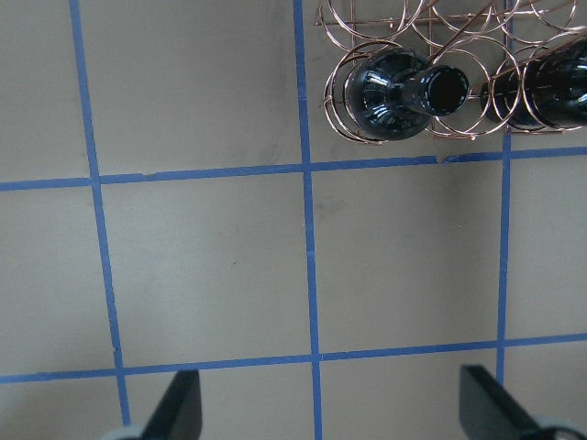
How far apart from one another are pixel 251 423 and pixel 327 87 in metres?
0.43

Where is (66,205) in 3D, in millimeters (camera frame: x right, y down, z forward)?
(-267, -17, 497)

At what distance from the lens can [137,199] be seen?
0.50m

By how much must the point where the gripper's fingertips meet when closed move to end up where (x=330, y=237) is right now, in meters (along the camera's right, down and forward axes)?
(0.031, -0.036, 0.355)

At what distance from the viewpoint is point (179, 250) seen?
511 millimetres

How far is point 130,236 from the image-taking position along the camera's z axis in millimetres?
506

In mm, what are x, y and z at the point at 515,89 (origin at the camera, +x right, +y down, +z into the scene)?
(212, -126, 410)

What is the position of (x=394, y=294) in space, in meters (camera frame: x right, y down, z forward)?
(0.123, 0.093, 0.530)

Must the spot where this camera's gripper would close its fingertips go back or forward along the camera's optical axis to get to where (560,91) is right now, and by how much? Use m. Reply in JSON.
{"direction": "forward", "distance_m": 0.187}

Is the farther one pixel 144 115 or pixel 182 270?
pixel 182 270

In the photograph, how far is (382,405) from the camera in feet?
1.82

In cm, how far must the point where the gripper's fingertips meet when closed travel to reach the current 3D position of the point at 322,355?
39.7

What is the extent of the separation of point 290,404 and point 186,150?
1.130ft

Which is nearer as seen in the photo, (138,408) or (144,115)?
(144,115)

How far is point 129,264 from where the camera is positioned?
0.51 meters

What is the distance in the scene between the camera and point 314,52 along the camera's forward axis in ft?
1.57

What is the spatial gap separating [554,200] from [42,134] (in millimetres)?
607

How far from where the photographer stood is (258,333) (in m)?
0.53

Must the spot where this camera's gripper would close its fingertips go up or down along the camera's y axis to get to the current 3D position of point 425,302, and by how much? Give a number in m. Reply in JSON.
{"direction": "down", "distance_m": 0.045}

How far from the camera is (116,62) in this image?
0.47 m

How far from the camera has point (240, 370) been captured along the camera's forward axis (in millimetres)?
540

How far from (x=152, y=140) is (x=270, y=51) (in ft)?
0.55

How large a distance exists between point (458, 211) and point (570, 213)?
0.14 metres

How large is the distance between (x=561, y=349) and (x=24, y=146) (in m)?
0.70

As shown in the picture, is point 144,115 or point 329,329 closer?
point 144,115
